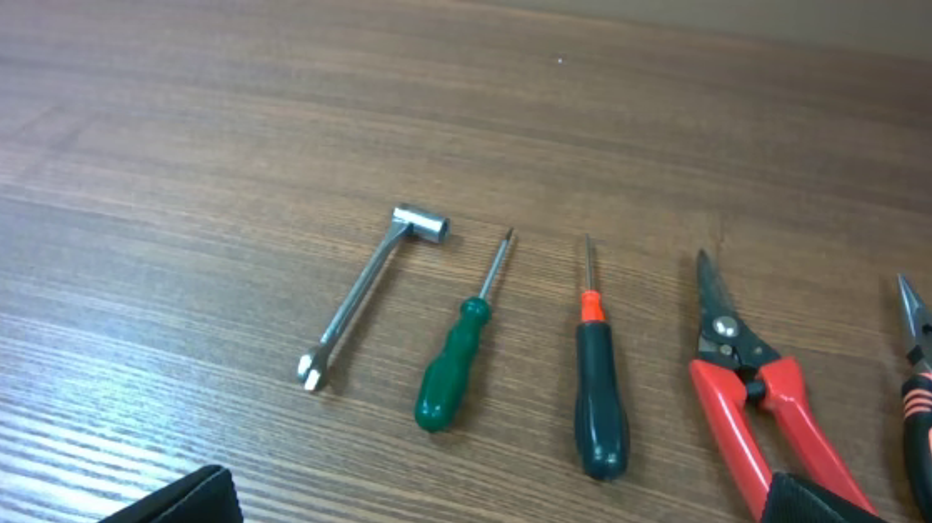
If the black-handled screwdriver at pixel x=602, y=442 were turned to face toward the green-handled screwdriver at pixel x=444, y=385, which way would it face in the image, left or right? left
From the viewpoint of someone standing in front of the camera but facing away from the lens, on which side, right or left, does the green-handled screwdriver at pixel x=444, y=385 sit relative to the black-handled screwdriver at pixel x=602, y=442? left
